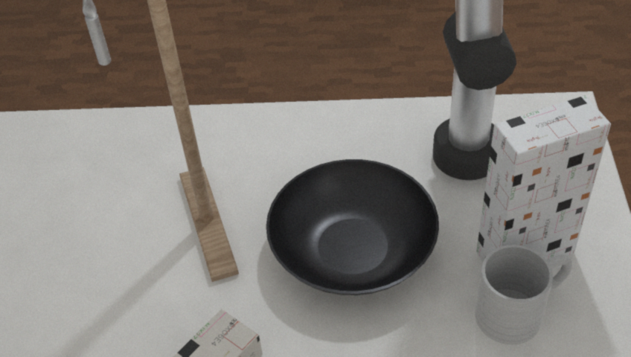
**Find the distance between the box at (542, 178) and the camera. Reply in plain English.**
The box at (542, 178) appears at a camera distance of 79.3 cm.

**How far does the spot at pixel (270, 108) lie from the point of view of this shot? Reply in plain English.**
Along the camera's viewing axis, the spot at pixel (270, 108) is 109.3 cm out.

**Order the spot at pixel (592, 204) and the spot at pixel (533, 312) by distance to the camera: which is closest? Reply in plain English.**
Measured from the camera, the closer of the spot at pixel (592, 204) and the spot at pixel (533, 312) is the spot at pixel (533, 312).

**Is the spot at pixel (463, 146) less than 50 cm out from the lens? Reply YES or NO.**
NO.

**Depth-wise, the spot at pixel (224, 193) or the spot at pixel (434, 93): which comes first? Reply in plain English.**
Between the spot at pixel (434, 93) and the spot at pixel (224, 193), the nearer to the camera turns out to be the spot at pixel (224, 193).

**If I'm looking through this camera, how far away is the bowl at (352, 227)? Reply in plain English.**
The range from the camera to the bowl at (352, 227) is 95.1 cm.

